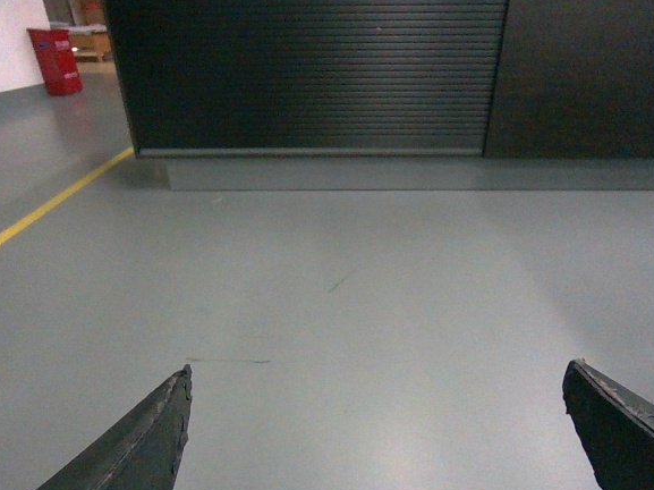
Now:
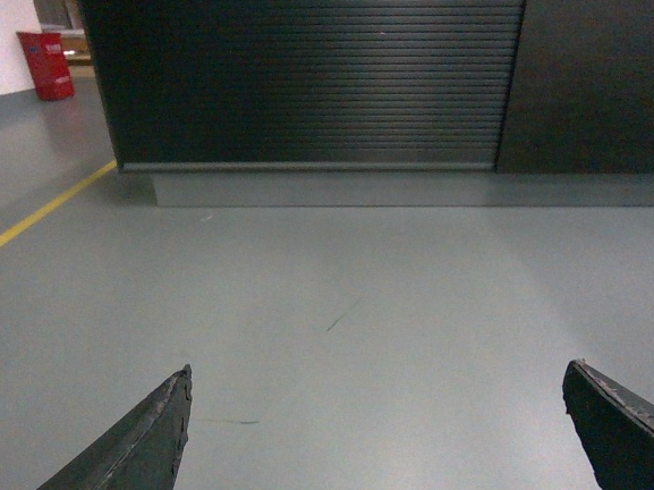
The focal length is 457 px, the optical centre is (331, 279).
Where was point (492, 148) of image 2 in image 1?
[480, 134]
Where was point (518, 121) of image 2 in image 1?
[503, 110]
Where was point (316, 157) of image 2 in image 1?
[318, 143]
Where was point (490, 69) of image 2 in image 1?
[477, 62]
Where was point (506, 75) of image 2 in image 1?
[491, 68]
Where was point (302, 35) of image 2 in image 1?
[305, 31]
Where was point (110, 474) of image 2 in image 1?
on the gripper
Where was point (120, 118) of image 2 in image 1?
[137, 107]
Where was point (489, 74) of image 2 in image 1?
[476, 66]
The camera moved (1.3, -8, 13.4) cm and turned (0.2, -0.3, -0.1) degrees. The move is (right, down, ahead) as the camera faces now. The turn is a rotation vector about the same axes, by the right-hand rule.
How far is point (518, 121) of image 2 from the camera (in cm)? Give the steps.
Same point in image 1: (503, 110)
Lens distortion: small
With the camera's turn undone = (503, 110) rotated by (-0.2, 0.3, 0.1) degrees = (506, 112)
Disparity in x = 506 − 518 = -12 px
Pixels from centre = 506 − 331 = 175 px
Depth = (focal length × move right − pixels from centre × move ahead) / disparity = (457 × 1.3 − 175 × 13.4) / (-12) = (594.1 − 2345) / (-12) = -1750.9 / (-12) = 145.9 cm
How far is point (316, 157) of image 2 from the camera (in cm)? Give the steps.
Same point in image 1: (318, 143)
Lens distortion: small
With the camera's turn undone = (318, 143) rotated by (-0.2, 0.3, 0.1) degrees = (321, 145)
Disparity in y = 145 − 157 = -12 px
Pixels from centre = 145 − 279 = -134 px
Depth = (focal length × move down − pixels from centre × move ahead) / disparity = (457 × (-8) − (-134) × 13.4) / (-12) = (-3656 − (-1795.6)) / (-12) = -1860.4 / (-12) = 155.0 cm
